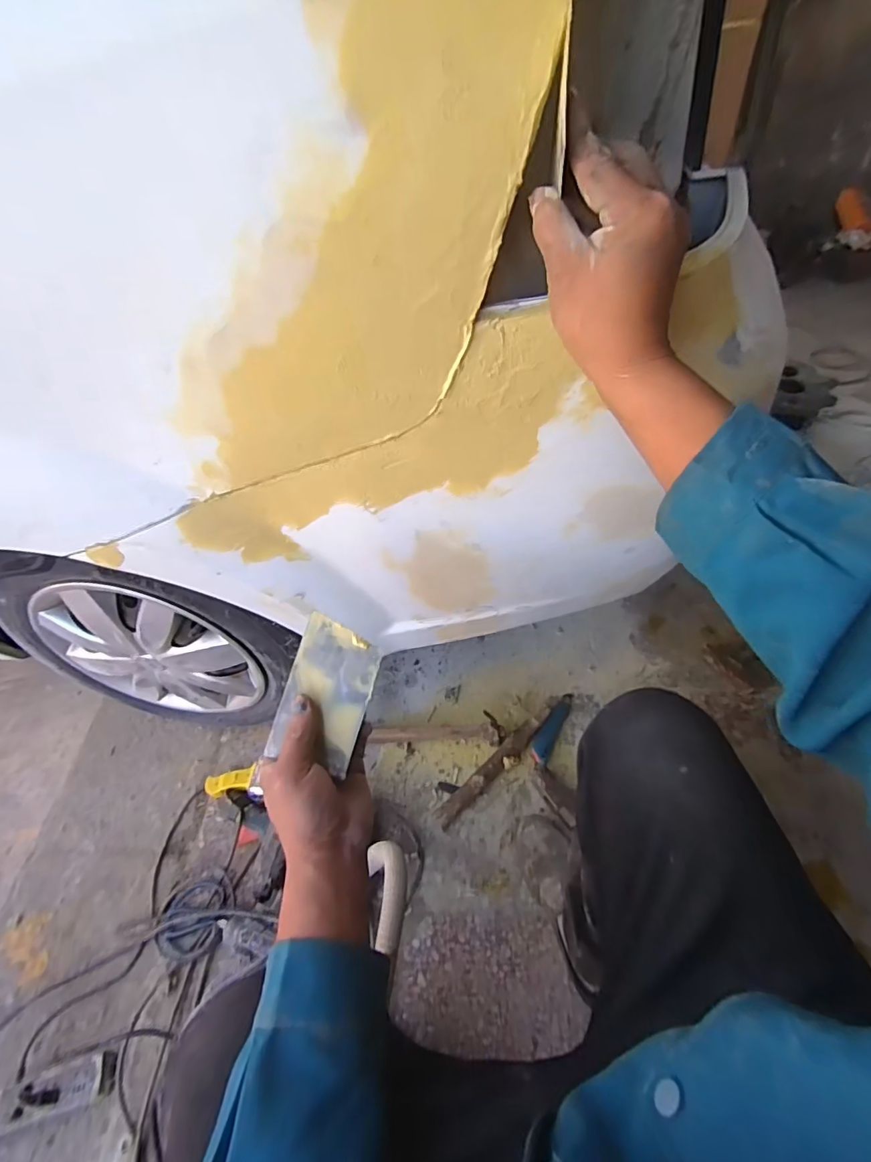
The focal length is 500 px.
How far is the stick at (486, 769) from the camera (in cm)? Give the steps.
Edges: (542, 719), (438, 824)
Real size ≈ 28.2 cm
Size in the image = √((542 - 438)² + (824 - 719)²) = 148 px
Distance from the camera = focal length · real size / size in the image = 500 · 28.2 / 148 = 95.3 cm
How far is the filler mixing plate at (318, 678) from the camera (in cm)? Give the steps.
Edges: (318, 612), (268, 759)
Real size ≈ 13.7 cm
Size in the image = √((318 - 268)² + (759 - 612)²) = 155 px
Distance from the camera = focal length · real size / size in the image = 500 · 13.7 / 155 = 44.2 cm
